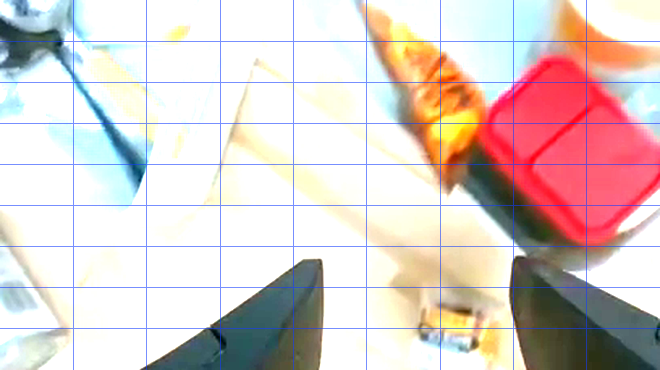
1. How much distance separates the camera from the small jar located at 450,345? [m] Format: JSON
{"value_m": 0.233}
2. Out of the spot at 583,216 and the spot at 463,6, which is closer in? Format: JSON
{"value": "spot at 583,216"}
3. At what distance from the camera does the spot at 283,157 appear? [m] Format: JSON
{"value_m": 0.299}
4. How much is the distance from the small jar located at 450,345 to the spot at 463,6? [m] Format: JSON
{"value_m": 0.180}
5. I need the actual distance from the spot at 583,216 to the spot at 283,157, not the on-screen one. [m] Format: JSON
{"value_m": 0.167}
